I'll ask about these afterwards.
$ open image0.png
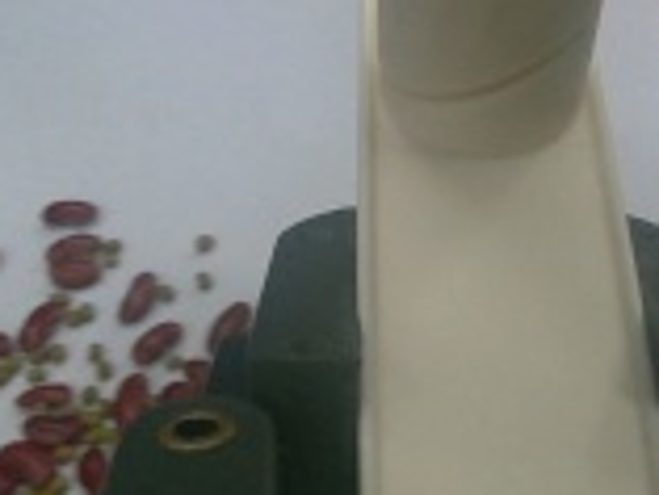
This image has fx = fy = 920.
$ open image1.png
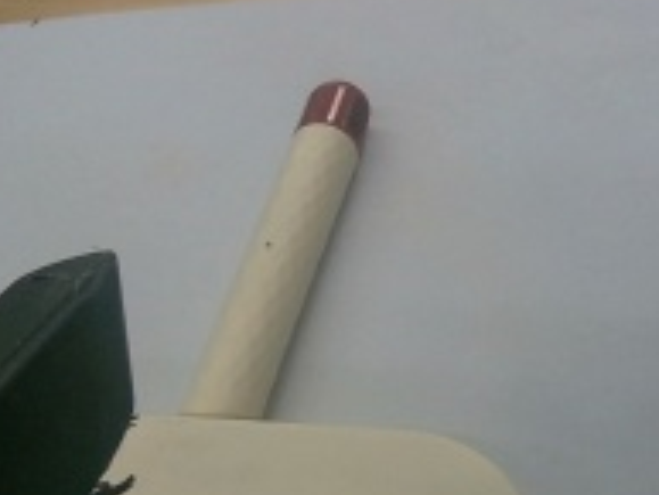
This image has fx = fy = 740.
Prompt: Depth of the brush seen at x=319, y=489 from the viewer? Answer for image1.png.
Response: 0.171 metres.

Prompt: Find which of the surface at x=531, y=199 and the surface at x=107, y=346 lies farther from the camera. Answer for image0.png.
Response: The surface at x=107, y=346.

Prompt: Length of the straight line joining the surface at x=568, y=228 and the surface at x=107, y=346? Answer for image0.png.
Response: 0.187 metres.

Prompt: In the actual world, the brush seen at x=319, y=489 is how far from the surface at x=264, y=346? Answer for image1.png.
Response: 0.046 metres.

